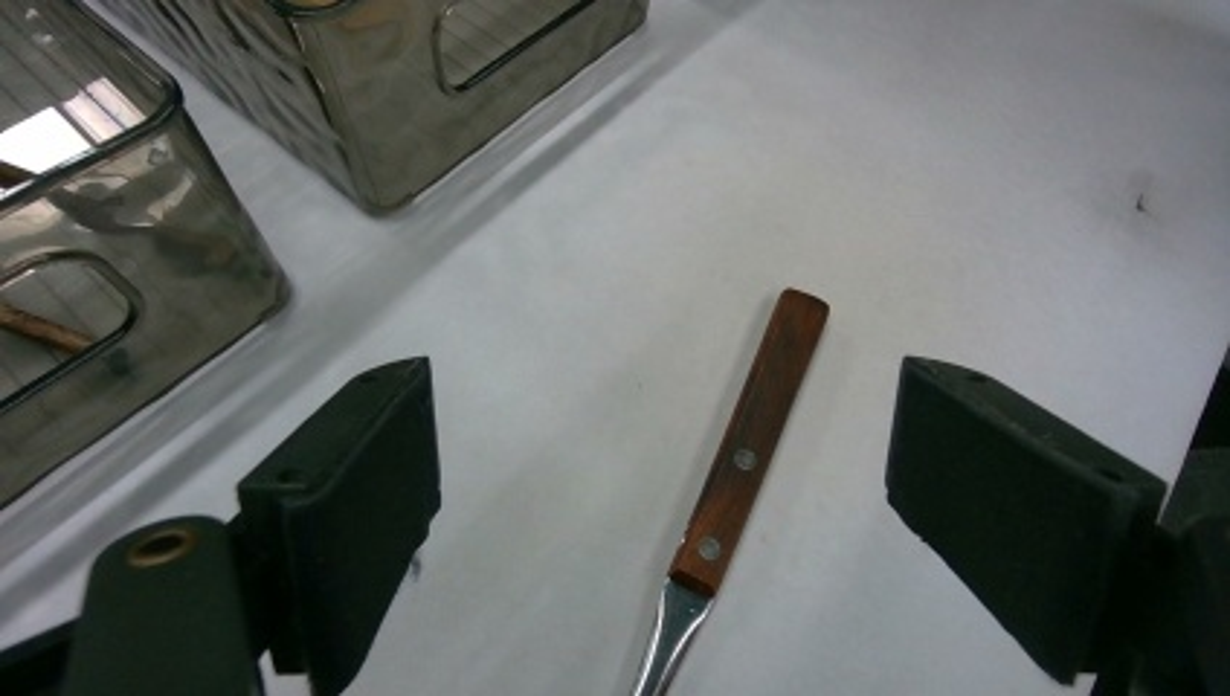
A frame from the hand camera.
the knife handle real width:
0.6 inches
